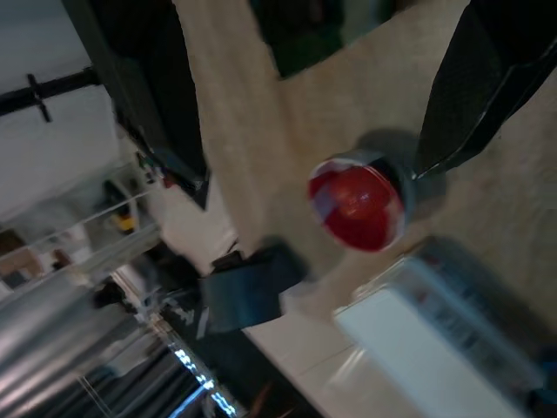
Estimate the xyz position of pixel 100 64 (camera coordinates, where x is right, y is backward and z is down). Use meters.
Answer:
(-0.035, -0.067, -0.028)

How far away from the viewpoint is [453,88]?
87mm

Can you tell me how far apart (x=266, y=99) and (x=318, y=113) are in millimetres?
92

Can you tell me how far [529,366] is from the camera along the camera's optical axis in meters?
0.37

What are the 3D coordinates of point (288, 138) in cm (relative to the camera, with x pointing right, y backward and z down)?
(0.9, -51.7, -10.8)

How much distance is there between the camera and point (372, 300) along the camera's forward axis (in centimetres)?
42.0

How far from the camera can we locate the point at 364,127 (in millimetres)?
418

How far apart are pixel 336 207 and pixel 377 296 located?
0.12 metres

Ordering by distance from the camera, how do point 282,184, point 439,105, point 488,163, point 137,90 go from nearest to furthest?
point 137,90 < point 439,105 < point 488,163 < point 282,184

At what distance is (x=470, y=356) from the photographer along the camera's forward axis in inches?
14.55

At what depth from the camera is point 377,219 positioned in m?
0.42

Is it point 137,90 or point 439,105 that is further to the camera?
point 439,105

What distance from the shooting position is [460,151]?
87 millimetres

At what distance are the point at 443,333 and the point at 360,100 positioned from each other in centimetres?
27.0

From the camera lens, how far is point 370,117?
0.41 m

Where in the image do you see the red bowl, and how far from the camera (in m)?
(356, 202), 0.431 m

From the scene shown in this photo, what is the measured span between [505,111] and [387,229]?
339mm

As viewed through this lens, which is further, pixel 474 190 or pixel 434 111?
pixel 474 190
